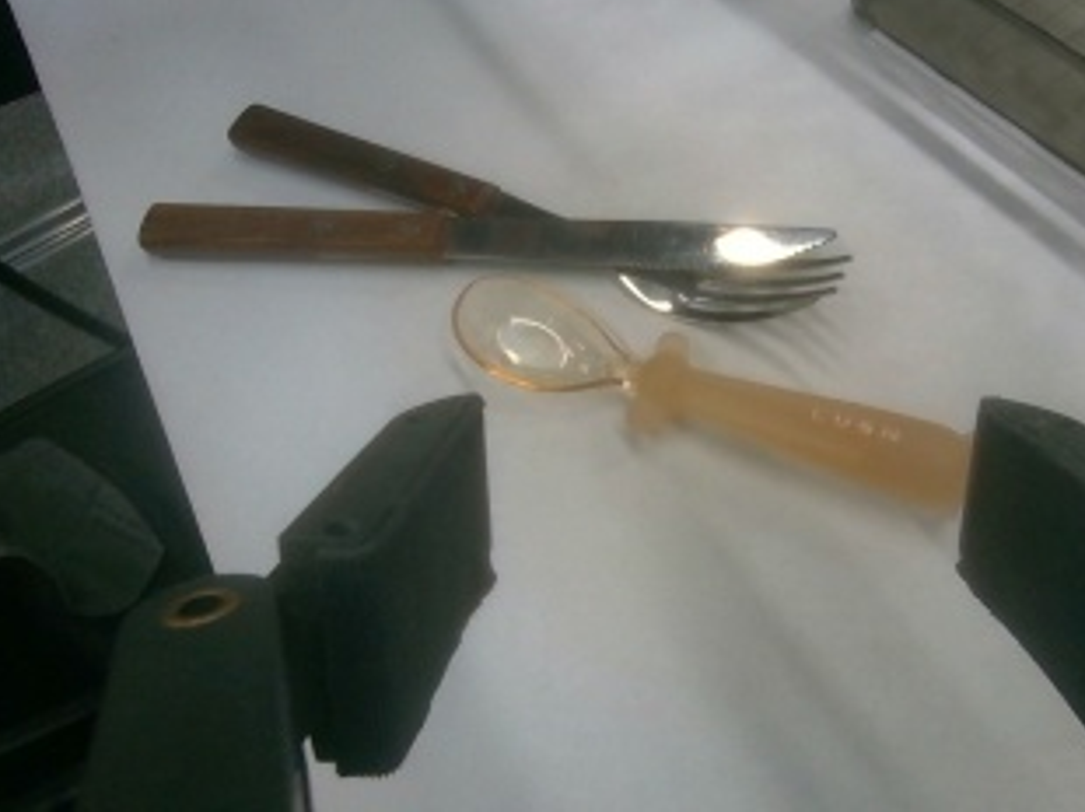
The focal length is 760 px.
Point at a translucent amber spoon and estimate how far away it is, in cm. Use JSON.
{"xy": [530, 334], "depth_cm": 20.6}
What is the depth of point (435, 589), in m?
0.082
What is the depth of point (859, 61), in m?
0.240
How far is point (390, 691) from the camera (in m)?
0.071
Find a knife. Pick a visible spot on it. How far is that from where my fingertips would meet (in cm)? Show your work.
Where the fingertips would meet: pixel (717, 437), depth ≈ 11.2 cm
Knife: pixel (187, 229), depth ≈ 22.6 cm
Forward = object depth − fingertip depth = 22.6 − 11.2 = 11.4 cm
Right of the fingertips ≈ -14.9 cm
Down from the fingertips ≈ -5.5 cm
Total distance = √(forward² + right² + down²) = √(11.4² + (-14.9)² + (-5.5)²) = 19.6 cm
